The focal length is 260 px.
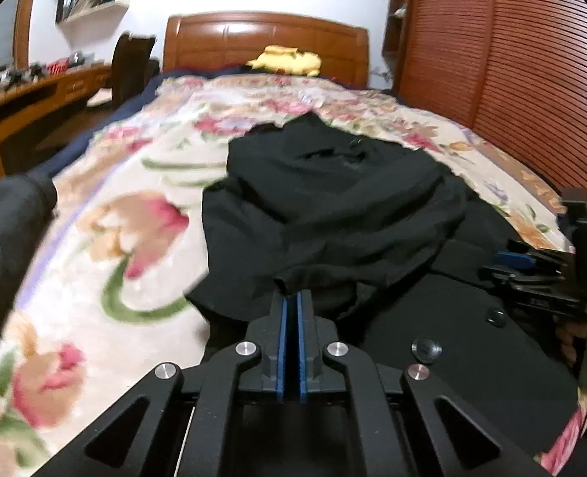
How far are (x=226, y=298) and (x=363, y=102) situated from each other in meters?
1.20

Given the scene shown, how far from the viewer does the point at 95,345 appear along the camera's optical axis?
141mm

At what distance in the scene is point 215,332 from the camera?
0.17 metres

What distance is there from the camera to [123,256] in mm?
218

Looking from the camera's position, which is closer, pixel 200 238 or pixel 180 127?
pixel 200 238

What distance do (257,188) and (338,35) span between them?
1.80m

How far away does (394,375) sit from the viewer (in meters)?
0.07

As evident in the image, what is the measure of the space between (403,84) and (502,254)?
5.192 feet

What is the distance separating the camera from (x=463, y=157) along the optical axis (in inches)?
24.48

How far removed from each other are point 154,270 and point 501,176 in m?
0.81

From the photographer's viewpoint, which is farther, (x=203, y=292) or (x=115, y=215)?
(x=115, y=215)

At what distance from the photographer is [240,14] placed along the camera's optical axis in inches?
48.37

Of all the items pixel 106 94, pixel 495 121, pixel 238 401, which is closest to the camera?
pixel 238 401

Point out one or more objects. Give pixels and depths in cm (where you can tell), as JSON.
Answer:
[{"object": "floral bedspread", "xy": [130, 213], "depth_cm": 26.9}, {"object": "slatted wooden wardrobe", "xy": [531, 61]}, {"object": "large black coat", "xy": [341, 205], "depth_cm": 27.3}]

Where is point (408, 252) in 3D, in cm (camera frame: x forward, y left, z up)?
(22.8, -10.7, -1.3)

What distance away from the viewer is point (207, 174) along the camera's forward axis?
1.179 feet

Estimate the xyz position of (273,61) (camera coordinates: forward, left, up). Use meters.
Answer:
(1.298, 0.123, 1.045)

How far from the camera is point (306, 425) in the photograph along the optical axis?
126mm
